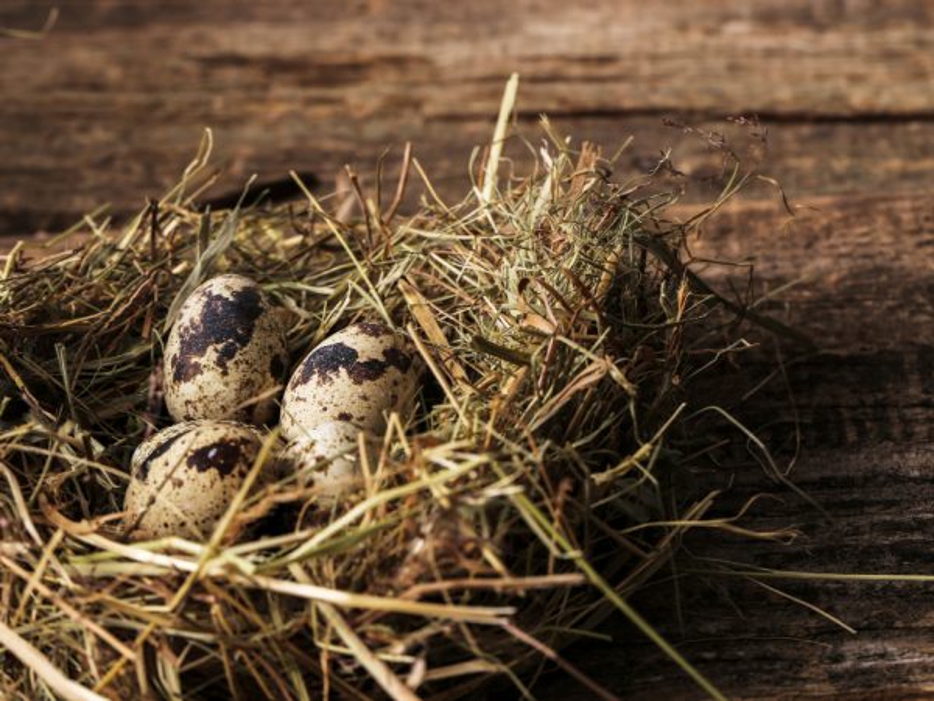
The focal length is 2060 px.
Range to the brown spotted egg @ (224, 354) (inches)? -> The depth is 16.7 inches.
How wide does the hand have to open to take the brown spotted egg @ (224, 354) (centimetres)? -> Around 2.5 centimetres across.
